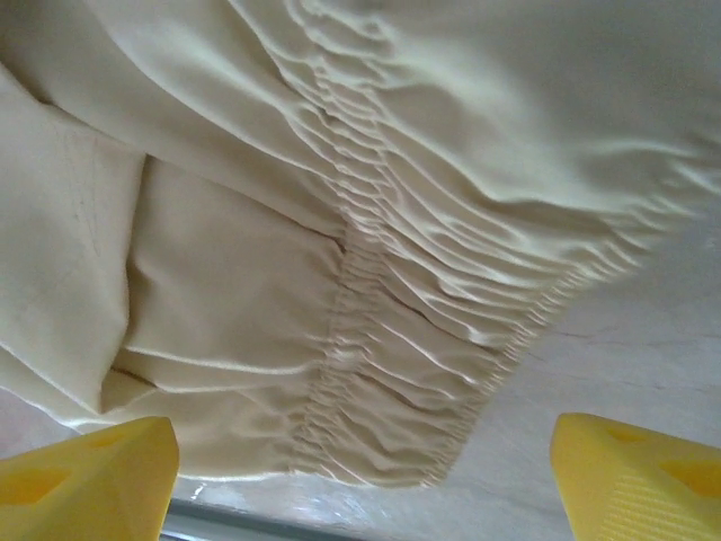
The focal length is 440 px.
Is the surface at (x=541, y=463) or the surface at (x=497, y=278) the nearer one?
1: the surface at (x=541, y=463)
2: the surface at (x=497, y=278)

2

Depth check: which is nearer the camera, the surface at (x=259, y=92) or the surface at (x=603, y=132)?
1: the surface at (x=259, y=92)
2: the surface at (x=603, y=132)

2

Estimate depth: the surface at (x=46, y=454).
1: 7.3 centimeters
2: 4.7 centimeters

1

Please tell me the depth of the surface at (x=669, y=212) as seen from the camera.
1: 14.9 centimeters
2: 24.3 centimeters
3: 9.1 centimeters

3

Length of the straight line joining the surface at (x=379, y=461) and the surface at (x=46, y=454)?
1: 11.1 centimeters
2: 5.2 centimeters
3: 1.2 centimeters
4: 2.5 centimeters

1

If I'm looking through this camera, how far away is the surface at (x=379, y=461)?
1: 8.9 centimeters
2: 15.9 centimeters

2

